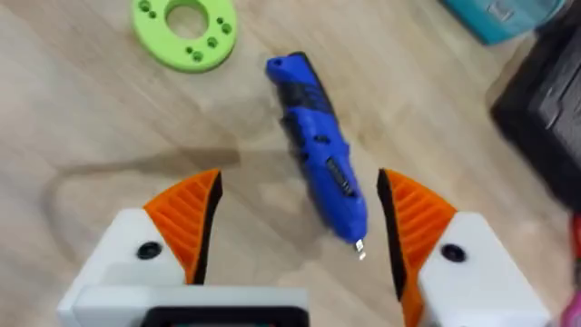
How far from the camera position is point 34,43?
0.890 feet

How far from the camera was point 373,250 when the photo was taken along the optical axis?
39.0 cm

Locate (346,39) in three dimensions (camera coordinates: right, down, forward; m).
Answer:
(0.058, -0.134, 0.373)

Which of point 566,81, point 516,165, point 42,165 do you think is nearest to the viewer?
point 42,165

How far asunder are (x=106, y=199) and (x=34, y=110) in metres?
0.092

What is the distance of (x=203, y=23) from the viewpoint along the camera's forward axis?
31.5 centimetres

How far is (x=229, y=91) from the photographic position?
0.328m

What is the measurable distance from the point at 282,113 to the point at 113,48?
0.165 metres

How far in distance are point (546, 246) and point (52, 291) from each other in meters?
0.619

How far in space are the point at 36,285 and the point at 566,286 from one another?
0.682 m

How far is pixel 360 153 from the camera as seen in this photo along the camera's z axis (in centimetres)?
38.2

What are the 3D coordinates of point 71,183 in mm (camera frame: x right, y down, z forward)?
(-191, 21, 284)

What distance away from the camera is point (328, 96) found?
33.6cm

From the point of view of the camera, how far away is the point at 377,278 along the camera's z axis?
393 mm

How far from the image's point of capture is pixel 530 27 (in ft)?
1.355

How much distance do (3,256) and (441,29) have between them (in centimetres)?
51.1

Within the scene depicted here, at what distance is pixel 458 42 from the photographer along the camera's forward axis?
431mm

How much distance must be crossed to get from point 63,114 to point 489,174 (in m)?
0.496

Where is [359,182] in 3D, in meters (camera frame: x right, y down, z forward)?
(0.075, 0.027, 0.382)

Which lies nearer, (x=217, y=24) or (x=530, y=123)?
(x=217, y=24)

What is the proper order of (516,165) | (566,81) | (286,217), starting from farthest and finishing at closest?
(516,165) → (566,81) → (286,217)

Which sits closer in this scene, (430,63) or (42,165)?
(42,165)

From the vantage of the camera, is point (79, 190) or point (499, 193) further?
point (499, 193)
